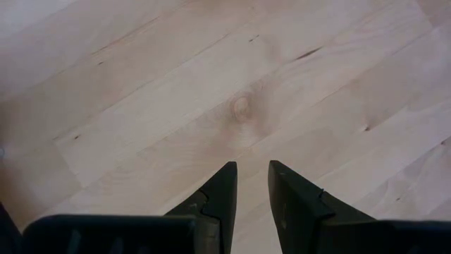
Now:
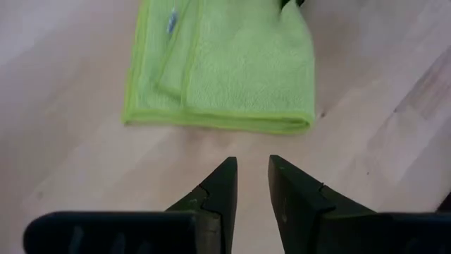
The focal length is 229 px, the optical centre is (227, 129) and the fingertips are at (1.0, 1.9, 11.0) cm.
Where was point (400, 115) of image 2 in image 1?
[446, 149]
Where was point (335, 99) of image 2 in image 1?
[384, 115]
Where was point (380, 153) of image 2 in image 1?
[417, 182]
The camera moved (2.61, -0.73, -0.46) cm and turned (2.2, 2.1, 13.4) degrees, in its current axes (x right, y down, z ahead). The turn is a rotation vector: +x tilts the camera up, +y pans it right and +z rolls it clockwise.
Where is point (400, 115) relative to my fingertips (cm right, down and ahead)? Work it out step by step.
Match in image 1: (446, 149)
Lens distortion: small
With the camera's turn undone = (446, 149) rotated by (-2.2, -2.1, -13.4) degrees = (430, 108)
Parallax in x = 430 − 400 = 30 px
Pixels from centre = 430 − 227 = 203 px
Depth = (focal length × move right − pixels from centre × move ahead) ÷ parallax = (229 × 2.61 − 203 × (-0.46)) ÷ 30 = (597.69 − (-93.38)) ÷ 30 = 691.07 ÷ 30 = 23.0 cm
Right of the camera ≈ 17.6 cm
Down from the camera ≈ -1.4 cm
From the fingertips = (right, down, depth) − fingertips = (17.6, -1.4, 23.0) − (1.0, 1.9, 11.0) = (16.6, -3.3, 12.0) cm
Is that point where the fingertips would close? no
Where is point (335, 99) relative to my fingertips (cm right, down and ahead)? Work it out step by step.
Match in image 1: (384, 115)
Lens distortion: small
With the camera's turn undone = (384, 115) rotated by (-2.2, -2.1, -13.4) degrees = (365, 90)
Parallax in x = 365 − 335 = 30 px
Pixels from centre = 365 − 227 = 138 px
Depth = (focal length × move right − pixels from centre × move ahead) ÷ parallax = (229 × 2.61 − 138 × (-0.46)) ÷ 30 = (597.69 − (-63.48)) ÷ 30 = 661.17 ÷ 30 = 22.0 cm
Right of the camera = (x − centre x) × depth ÷ focal length = (335 − 227) × 22.0 ÷ 229 = 10.4 cm
Down from the camera = (y − centre y) × depth ÷ focal length = (99 − 129) × 22.0 ÷ 229 = -2.9 cm
From the fingertips = (right, down, depth) − fingertips = (10.4, -2.9, 22.0) − (1.0, 1.9, 11.0) = (9.4, -4.8, 11.0) cm
Is that point where the fingertips would close? no
